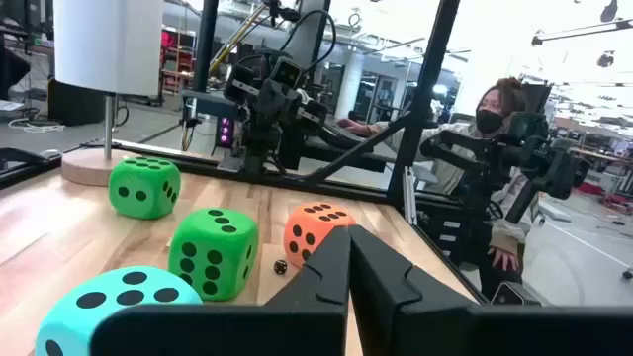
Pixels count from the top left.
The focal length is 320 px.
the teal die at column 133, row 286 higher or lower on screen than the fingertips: Lower.
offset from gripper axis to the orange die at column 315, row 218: Left by 1.7 cm, down by 14.1 cm.
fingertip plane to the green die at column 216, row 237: 19.9 cm.
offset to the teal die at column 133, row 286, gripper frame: Left by 15.0 cm, down by 10.0 cm, forward by 9.9 cm.
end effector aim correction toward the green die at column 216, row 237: Left by 11.9 cm, down by 11.6 cm.
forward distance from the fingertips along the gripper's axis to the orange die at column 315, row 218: 29.7 cm.
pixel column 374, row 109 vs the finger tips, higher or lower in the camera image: Higher.
